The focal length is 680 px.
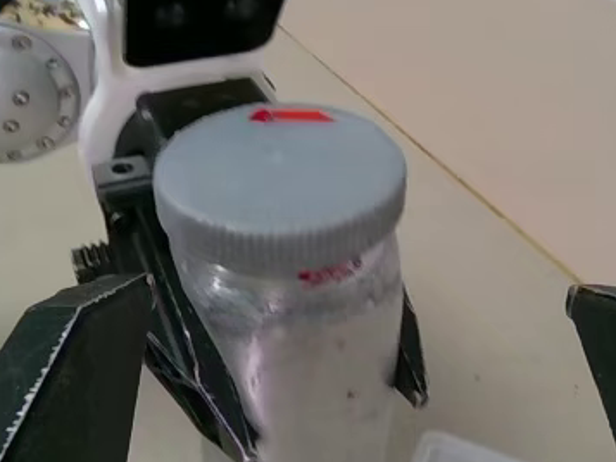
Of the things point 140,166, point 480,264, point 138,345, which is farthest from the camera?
point 480,264

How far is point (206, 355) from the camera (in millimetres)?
149

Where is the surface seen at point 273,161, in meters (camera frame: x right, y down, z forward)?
(-0.007, -0.014, 0.139)

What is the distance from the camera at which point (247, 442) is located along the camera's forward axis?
154mm

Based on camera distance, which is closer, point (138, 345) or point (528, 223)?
point (138, 345)

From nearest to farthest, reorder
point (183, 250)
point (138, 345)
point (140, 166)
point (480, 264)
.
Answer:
1. point (138, 345)
2. point (183, 250)
3. point (140, 166)
4. point (480, 264)

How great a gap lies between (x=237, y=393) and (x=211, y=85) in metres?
0.097

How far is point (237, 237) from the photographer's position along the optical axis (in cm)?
12.3

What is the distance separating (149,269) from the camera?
172 millimetres

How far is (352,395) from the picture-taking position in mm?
153

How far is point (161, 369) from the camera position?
0.533ft

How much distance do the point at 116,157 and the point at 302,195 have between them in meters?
0.096

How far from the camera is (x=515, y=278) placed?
41.1 cm

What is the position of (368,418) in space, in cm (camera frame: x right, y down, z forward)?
(1.4, 4.4, 16.2)

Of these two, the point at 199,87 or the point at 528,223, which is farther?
the point at 528,223

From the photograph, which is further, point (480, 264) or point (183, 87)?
point (480, 264)

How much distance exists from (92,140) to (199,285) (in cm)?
9.3

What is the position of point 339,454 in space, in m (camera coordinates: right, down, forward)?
(0.007, 0.053, 0.163)

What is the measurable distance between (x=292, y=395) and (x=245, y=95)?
0.094 m

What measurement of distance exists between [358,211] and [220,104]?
85 mm

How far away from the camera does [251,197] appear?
129mm

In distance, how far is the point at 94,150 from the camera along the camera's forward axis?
0.210m
